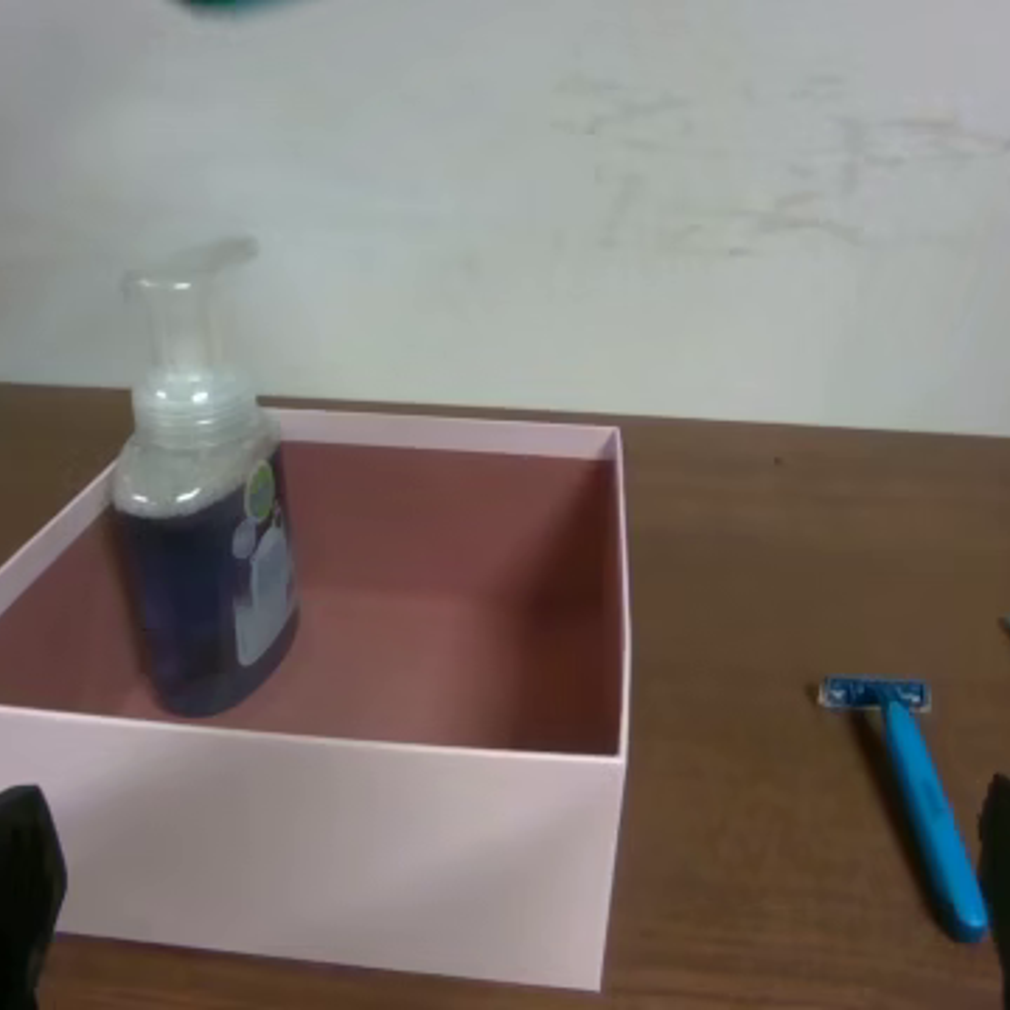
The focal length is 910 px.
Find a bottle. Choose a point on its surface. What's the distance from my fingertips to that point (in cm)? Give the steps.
Where the fingertips would meet: pixel (495, 836), depth ≈ 9.5 cm
Bottle: pixel (197, 475), depth ≈ 31.3 cm
Ahead = object depth - fingertip depth = 31.3 - 9.5 = 21.8 cm
Right of the fingertips ≈ -10.3 cm
Down from the fingertips ≈ -4.4 cm
Distance = sqrt(ahead^2 + right^2 + down^2) = sqrt(21.8^2 + (-10.3)^2 + (-4.4)^2) = 24.5 cm
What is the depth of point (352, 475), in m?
0.40
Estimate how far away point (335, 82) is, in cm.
54.6
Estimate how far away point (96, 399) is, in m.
0.64
